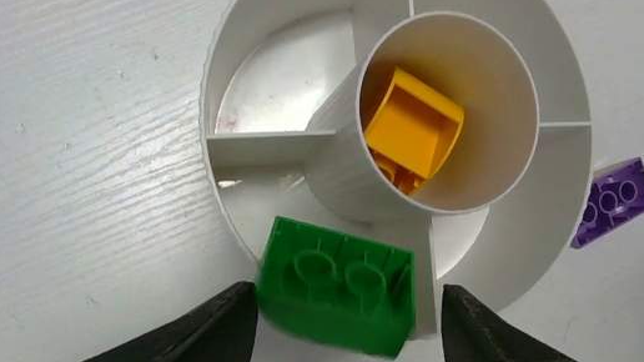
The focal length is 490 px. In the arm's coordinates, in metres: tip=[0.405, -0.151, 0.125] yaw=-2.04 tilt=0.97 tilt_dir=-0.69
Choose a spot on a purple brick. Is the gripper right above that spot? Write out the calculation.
Purple brick: at (622, 195)
Spot straight below the gripper: (347, 293)
Offset right in the image ≈ 0.196 m
Offset up in the image ≈ 0.050 m
Image right, in the arm's axes = (cos(yaw), sin(yaw)) = (cos(-2.04), sin(-2.04)) = (-0.452, -0.892)
Image up, in the arm's axes = (-sin(yaw), cos(yaw)) = (0.892, -0.452)
Move = offset right × image right + offset up × image up = 0.196 × (-0.452, -0.892) + 0.050 × (0.892, -0.452) = (-0.044, -0.197) m
Goal = tip + move = (0.405, -0.151) + (-0.044, -0.197) = (0.361, -0.348) m
Length of the move = √((-0.044)² + (-0.197)²) = 0.202 m
Lined up (within 0.02 m)? 0.202 ≥ 0.02, so no
